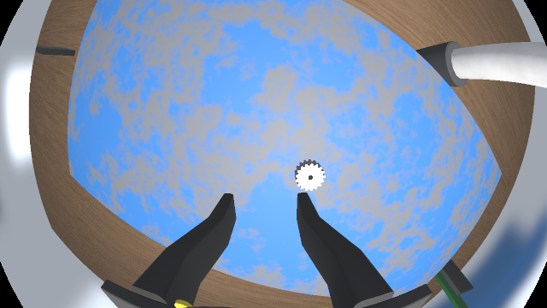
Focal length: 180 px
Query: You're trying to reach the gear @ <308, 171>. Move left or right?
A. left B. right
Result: B.
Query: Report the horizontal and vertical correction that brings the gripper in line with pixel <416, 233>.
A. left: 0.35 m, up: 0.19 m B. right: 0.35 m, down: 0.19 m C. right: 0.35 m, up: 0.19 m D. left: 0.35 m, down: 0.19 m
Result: B.
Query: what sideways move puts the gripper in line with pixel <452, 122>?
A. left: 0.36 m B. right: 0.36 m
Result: B.
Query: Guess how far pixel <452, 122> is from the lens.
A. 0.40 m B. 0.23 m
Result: B.
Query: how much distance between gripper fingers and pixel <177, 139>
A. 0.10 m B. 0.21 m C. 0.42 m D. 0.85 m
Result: B.
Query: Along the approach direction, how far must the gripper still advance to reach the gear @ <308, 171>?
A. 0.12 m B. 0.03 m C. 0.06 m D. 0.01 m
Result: A.
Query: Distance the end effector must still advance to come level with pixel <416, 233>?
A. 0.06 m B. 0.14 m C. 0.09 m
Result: B.
